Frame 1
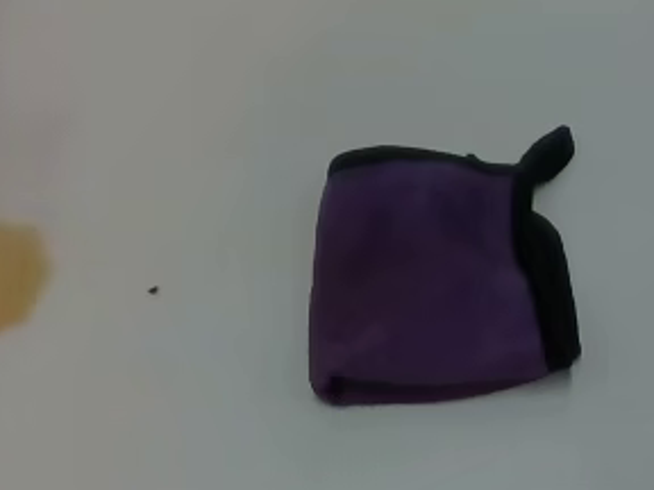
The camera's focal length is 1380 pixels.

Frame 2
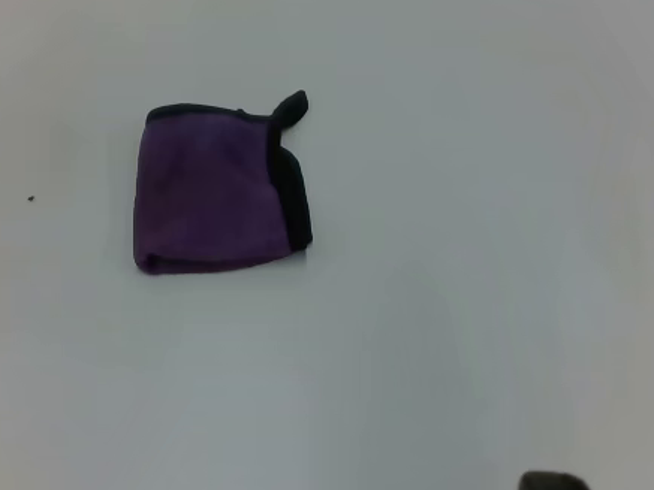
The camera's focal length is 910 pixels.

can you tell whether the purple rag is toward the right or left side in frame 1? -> right
